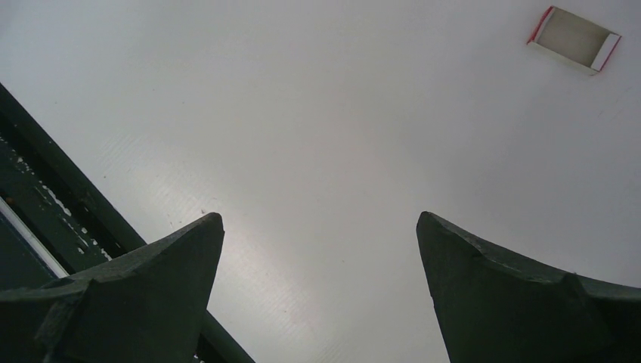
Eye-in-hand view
am i left of the small box at (568, 37)
(yes/no) Answer: yes
For this image, determine the depth of the small box at (568, 37). (Unit: centimeters) Answer: 30 centimetres
